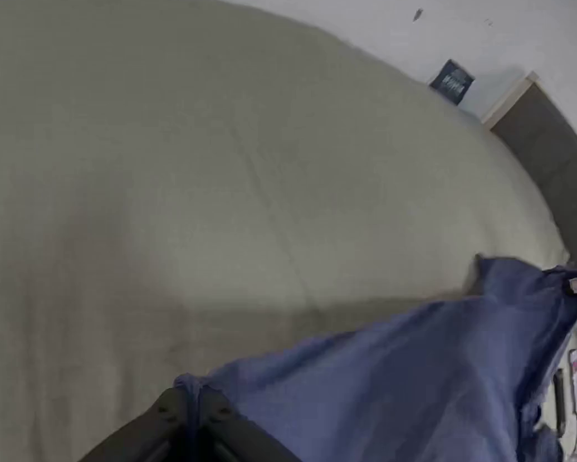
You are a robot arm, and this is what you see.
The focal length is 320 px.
Looking at the surface at column 210, row 22 and the surface at column 16, row 368, the one further back is the surface at column 210, row 22.
The surface at column 467, row 173 appears at a camera distance of 25.2 inches.
Relative to the camera, the surface at column 381, row 123 sits at a depth of 20.9 inches.
Measured from the camera, the closer of the surface at column 397, row 199 and the surface at column 308, row 246 is the surface at column 308, row 246.
The distance between the camera and the surface at column 414, row 160 comes out to 20.3 inches.
The direct distance between the surface at column 16, row 368 and the surface at column 308, row 246 works out to 9.9 inches.
